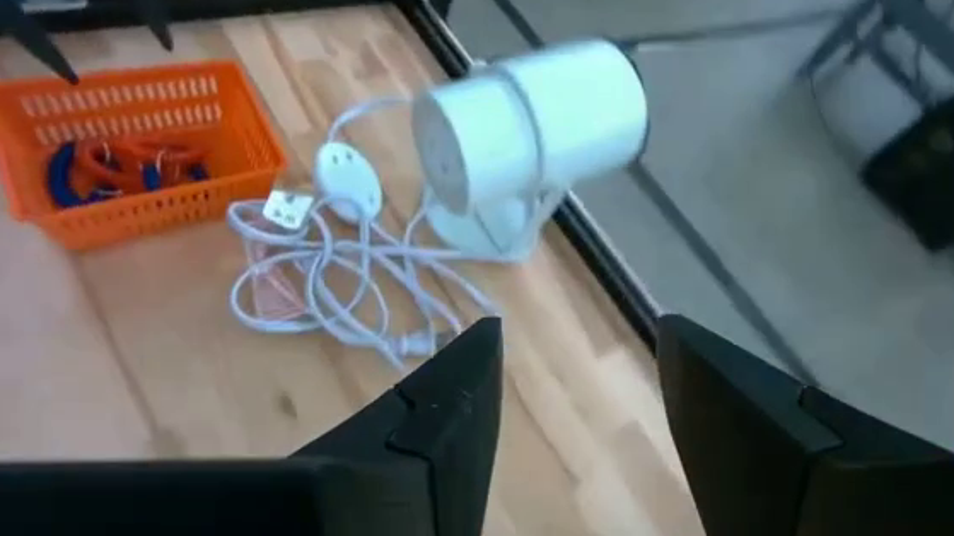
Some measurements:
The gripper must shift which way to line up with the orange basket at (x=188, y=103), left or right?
left
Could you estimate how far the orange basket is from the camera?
425mm
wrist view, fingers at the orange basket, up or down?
up
